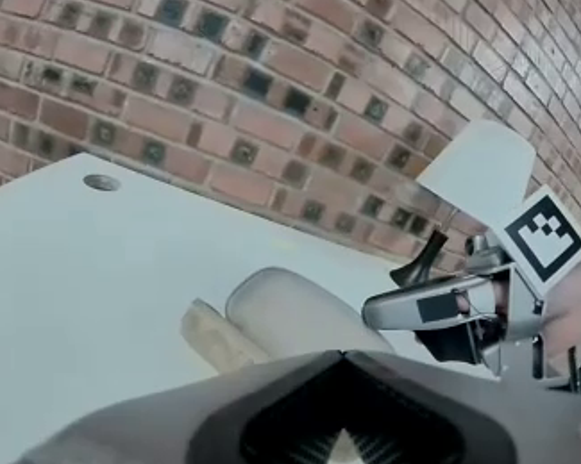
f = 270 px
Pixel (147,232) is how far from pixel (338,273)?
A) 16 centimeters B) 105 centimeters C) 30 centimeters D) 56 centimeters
C)
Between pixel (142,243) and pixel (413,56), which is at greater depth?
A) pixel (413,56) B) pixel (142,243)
A)
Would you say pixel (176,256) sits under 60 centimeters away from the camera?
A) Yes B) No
A)
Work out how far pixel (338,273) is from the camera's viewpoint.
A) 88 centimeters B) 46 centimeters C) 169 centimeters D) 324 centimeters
B)
